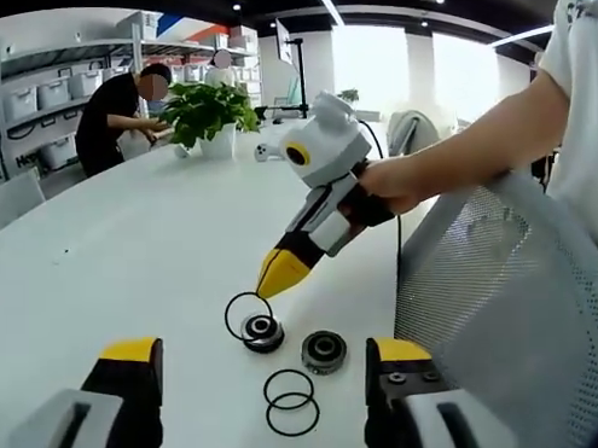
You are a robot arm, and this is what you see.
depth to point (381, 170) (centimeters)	23.5
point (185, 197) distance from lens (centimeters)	57.6
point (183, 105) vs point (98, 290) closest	point (98, 290)
